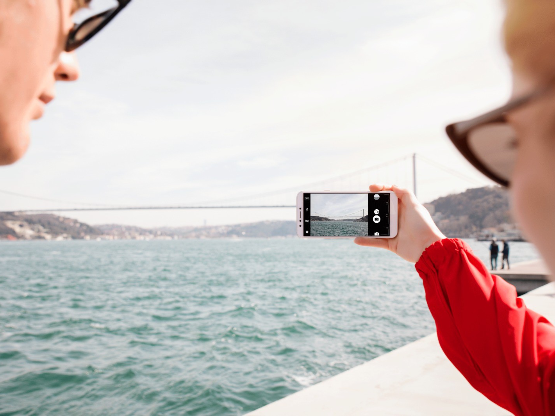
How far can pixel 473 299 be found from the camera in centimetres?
99

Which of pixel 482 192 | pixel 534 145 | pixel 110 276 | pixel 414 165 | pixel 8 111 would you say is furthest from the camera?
pixel 414 165

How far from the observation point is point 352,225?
155 centimetres

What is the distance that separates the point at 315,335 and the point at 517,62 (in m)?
9.88

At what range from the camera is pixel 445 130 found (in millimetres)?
464

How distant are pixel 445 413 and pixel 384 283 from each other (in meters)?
18.6

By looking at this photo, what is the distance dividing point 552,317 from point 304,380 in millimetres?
3488

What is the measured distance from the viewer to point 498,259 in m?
30.0

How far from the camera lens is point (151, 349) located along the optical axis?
30.1ft

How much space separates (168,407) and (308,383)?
2.07 m

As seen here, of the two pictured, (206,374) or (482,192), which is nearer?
(482,192)

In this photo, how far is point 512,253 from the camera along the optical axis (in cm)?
3936

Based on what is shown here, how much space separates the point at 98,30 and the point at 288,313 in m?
12.7

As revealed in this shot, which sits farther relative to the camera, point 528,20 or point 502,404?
point 502,404

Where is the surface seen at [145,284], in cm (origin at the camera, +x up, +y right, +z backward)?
(-427, -737, -2315)

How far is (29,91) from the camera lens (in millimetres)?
514

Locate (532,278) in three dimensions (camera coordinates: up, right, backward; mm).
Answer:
(-1713, 6239, -10198)

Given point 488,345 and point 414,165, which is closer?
point 488,345

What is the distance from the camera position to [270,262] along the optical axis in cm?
3828

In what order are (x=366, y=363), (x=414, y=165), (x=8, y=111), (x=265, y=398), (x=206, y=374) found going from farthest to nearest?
(x=414, y=165) > (x=206, y=374) > (x=265, y=398) > (x=366, y=363) > (x=8, y=111)

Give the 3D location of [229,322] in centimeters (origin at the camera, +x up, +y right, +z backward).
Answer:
(-327, -138, -1188)

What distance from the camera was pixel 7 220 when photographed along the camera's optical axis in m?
54.7

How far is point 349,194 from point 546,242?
4.56 ft
